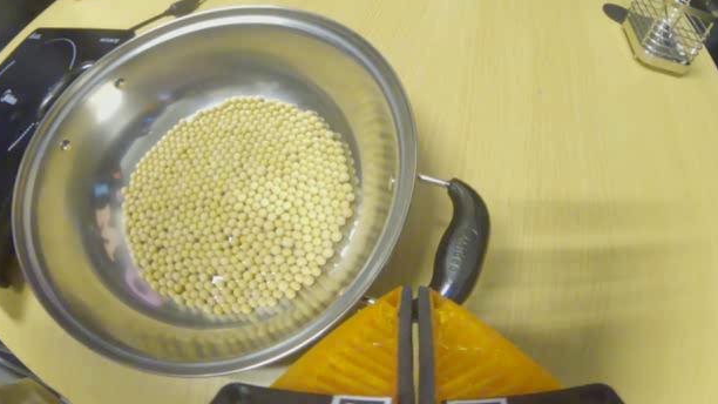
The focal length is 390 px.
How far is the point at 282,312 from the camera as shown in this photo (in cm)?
20.9

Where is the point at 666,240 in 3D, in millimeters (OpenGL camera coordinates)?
(226, -45, -214)

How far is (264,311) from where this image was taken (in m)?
0.213

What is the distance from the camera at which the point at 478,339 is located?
0.355 feet

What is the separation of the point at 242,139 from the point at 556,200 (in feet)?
0.781

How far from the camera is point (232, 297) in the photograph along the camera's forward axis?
22.0 cm

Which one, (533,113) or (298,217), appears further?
(533,113)

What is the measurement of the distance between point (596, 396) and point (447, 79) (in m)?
0.306

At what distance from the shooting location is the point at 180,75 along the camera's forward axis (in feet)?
0.905

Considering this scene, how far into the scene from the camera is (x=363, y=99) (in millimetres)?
225

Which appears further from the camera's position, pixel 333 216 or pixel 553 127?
pixel 553 127

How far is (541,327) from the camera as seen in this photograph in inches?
7.96

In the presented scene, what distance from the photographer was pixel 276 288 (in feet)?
0.727

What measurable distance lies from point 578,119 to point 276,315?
29.1cm

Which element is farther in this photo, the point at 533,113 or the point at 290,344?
the point at 533,113

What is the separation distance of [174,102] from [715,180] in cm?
49.0

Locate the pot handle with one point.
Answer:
(462, 240)

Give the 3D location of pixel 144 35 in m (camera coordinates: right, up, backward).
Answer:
(-0.185, 0.141, -0.248)
